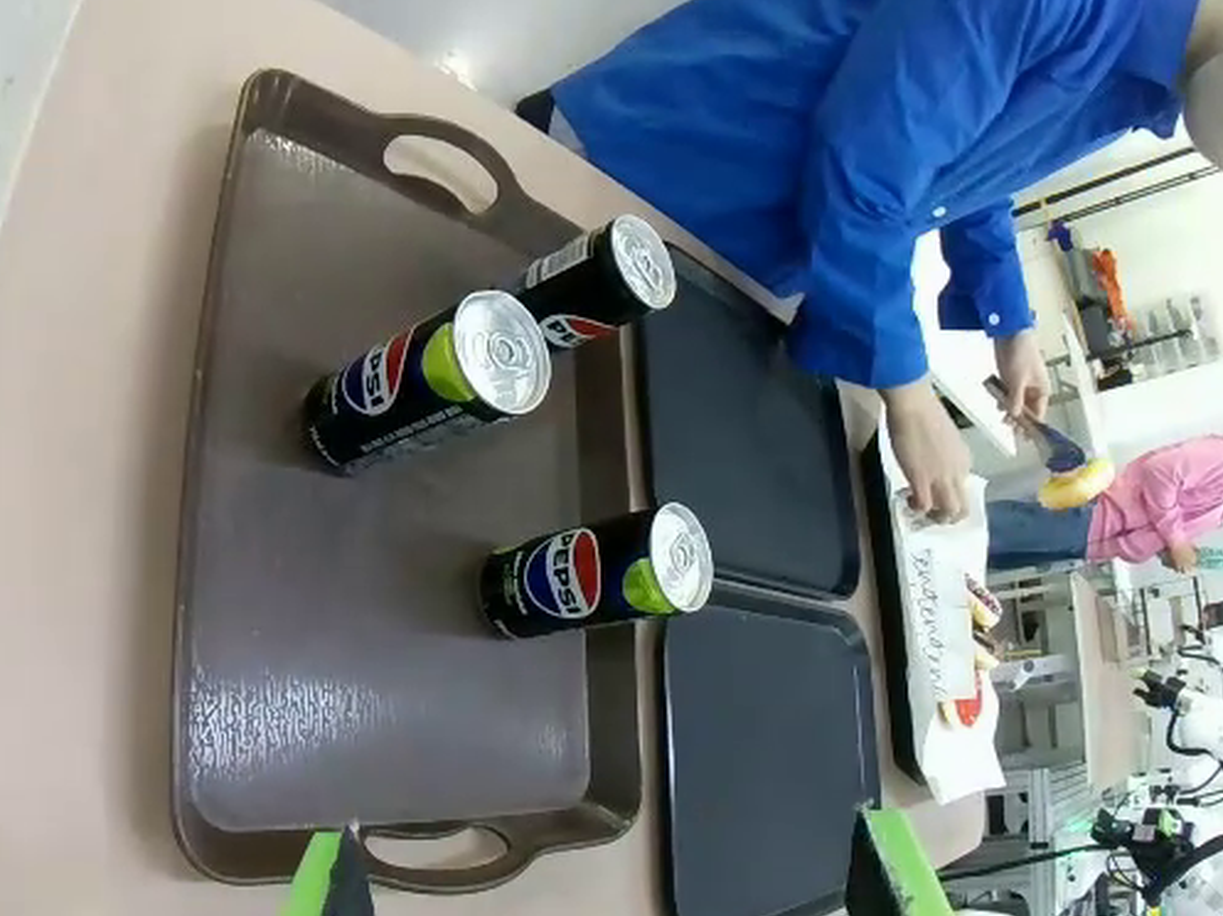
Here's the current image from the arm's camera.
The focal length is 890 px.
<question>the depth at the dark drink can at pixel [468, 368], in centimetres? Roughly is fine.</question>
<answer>32 centimetres from the camera.</answer>
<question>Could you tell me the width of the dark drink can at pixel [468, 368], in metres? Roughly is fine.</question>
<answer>Probably around 0.05 metres.</answer>
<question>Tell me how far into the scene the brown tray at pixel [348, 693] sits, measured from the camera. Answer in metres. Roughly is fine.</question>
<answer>That's 0.40 metres.</answer>
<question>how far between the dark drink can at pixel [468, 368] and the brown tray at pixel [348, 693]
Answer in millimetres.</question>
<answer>roughly 165 millimetres</answer>
